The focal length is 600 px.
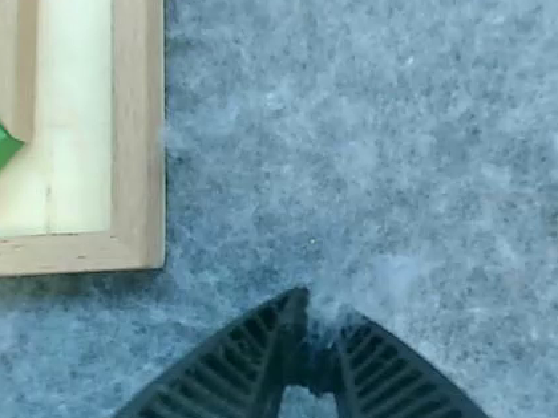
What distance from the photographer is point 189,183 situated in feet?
0.488

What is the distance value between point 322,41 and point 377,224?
0.046 m

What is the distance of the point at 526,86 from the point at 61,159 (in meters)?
0.114

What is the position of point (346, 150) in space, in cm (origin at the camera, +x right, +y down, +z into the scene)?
(1.6, -1.4, 13.8)

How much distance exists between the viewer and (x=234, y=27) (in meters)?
0.149

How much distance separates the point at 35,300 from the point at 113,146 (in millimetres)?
44

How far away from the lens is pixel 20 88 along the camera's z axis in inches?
6.18

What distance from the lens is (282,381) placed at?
116 mm

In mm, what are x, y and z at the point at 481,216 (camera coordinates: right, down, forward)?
(45, 2, 128)

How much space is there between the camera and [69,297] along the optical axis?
0.155 m

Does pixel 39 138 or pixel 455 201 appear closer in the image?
pixel 455 201

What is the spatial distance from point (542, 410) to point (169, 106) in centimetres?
11.1

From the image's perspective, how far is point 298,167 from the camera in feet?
0.464

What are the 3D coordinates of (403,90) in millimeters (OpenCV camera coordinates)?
(29, -27, 136)

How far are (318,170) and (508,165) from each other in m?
0.043

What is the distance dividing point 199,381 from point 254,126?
0.065 metres

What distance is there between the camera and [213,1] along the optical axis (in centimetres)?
15.2

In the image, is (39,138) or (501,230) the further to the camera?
(39,138)

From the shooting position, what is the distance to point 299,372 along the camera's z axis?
0.420ft

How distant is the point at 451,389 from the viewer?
0.317ft
